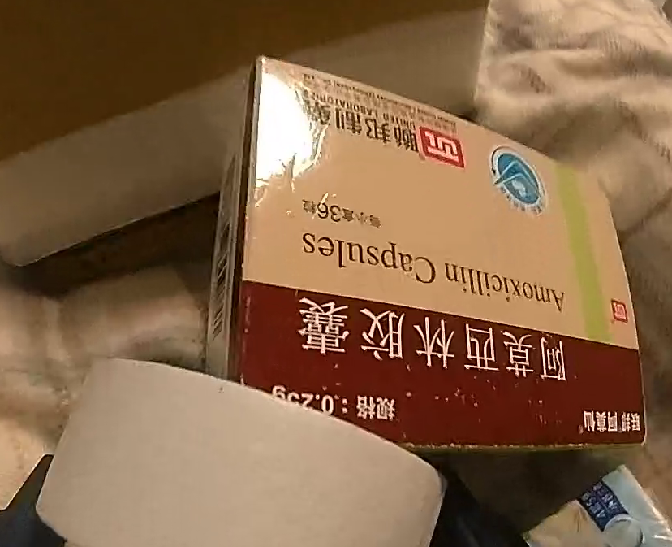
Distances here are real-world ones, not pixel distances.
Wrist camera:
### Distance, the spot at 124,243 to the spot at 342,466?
I get 11.9 cm.

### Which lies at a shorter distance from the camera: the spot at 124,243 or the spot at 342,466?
The spot at 342,466, I think.

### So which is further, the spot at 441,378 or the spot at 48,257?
The spot at 48,257 is the more distant one.

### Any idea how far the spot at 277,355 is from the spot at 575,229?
8.5 cm or so.

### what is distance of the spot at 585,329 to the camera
10.3 cm.

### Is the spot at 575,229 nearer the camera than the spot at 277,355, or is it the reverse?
The spot at 277,355 is the nearer one.

